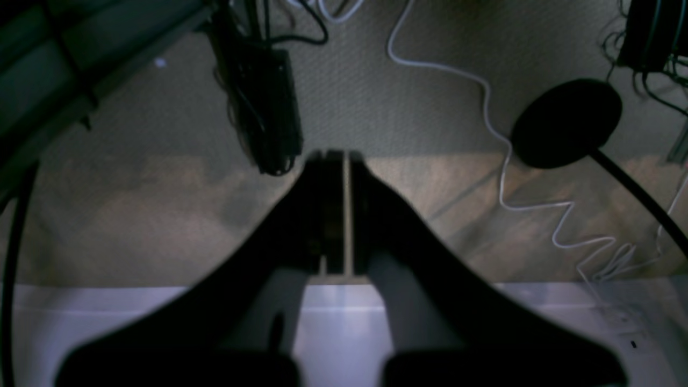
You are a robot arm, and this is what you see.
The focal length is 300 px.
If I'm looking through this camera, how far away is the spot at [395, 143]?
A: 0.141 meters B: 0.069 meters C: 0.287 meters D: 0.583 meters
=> D
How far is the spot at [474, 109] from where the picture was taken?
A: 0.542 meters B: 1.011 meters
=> A
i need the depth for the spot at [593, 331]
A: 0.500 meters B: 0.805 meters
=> B
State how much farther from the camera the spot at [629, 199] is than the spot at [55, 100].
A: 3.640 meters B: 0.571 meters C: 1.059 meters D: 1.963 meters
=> B
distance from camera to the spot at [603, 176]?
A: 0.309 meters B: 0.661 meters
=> B
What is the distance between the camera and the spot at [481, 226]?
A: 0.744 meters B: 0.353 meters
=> A
